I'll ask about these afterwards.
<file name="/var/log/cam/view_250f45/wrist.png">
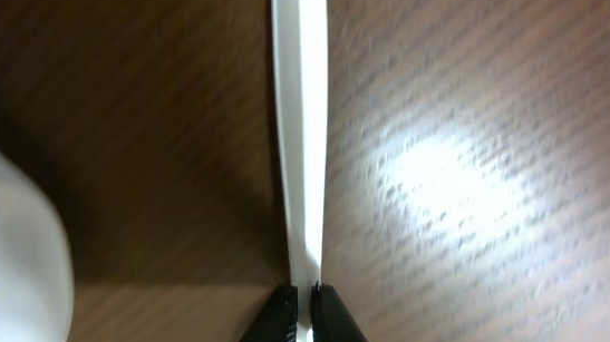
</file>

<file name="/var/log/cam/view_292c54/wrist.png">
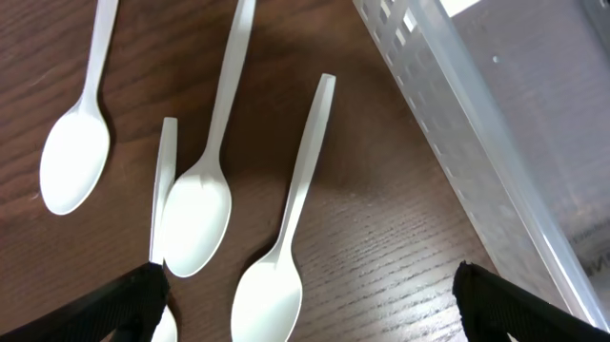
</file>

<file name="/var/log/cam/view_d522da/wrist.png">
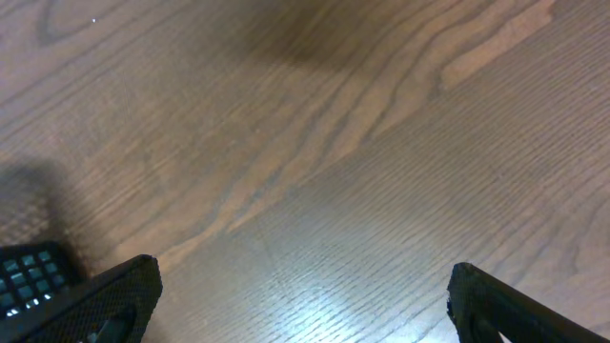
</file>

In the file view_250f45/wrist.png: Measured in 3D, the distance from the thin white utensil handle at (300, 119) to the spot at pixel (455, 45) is 4 centimeters.
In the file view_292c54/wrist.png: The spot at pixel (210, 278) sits 18 centimeters from the camera.
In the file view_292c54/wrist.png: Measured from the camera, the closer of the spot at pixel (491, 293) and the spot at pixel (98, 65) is the spot at pixel (491, 293).
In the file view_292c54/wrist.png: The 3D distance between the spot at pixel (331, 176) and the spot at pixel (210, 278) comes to 9 centimeters.
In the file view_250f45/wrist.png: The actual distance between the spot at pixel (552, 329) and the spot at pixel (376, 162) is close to 9 centimeters.
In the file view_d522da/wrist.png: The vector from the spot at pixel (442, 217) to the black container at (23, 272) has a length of 35 centimeters.
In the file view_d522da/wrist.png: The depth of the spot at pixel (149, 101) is 28 centimeters.
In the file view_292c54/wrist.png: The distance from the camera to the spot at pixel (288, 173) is 18 centimeters.
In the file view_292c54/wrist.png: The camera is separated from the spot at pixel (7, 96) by 18 centimeters.
